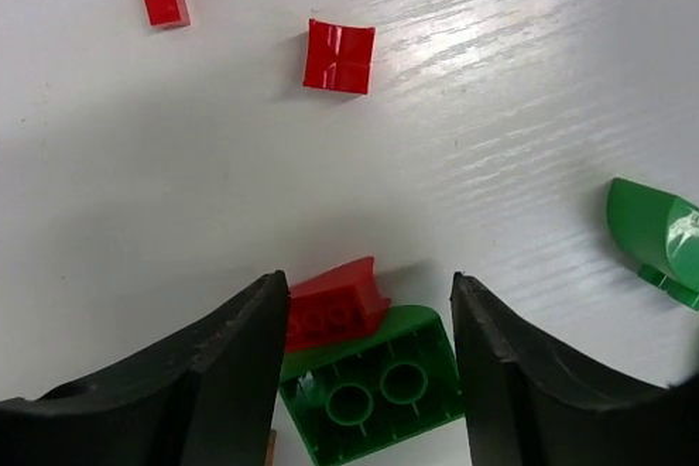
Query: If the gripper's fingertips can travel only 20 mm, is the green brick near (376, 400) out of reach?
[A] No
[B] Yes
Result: [B] Yes
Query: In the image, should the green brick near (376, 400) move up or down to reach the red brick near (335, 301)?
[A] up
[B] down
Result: [A] up
